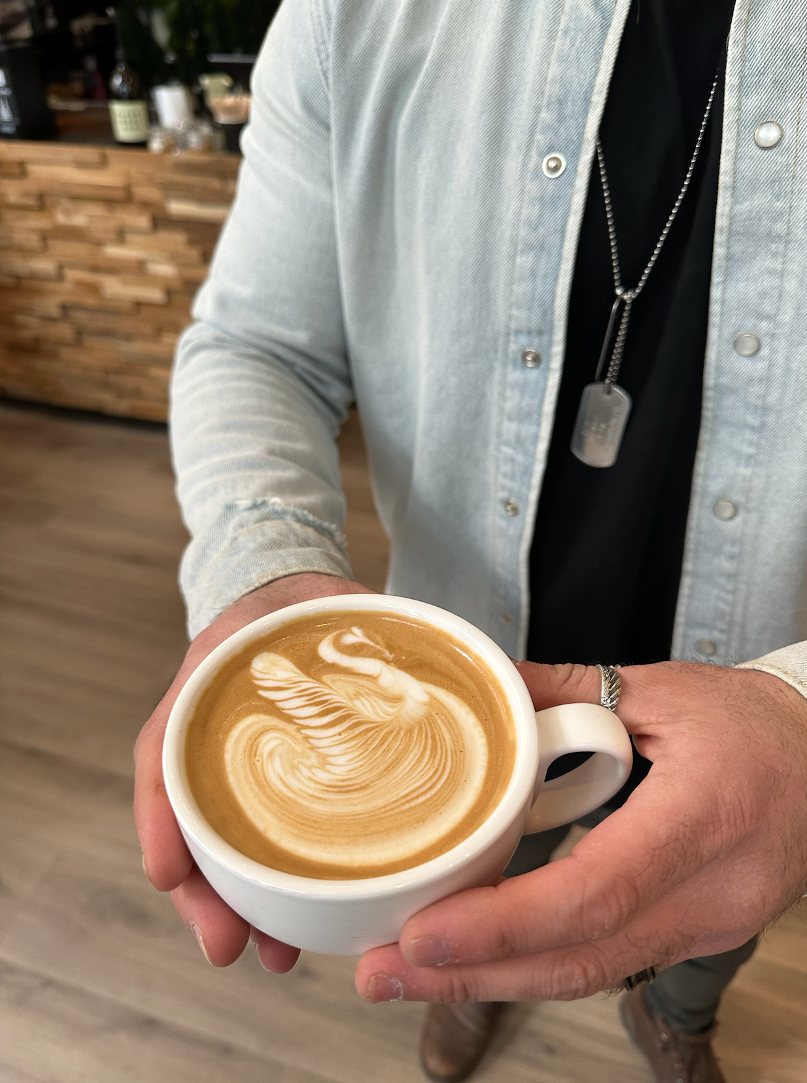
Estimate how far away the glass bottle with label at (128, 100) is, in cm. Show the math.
Edges: (118, 46), (133, 143)
Physical span ≈ 30.1 cm
Apparent span = √((133 - 118)² + (143 - 46)²) = 98 px
Focal length ≈ 750 px
Distance = focal length × physical span / apparent span = 750 × 30.1 / 98 = 230.4 cm
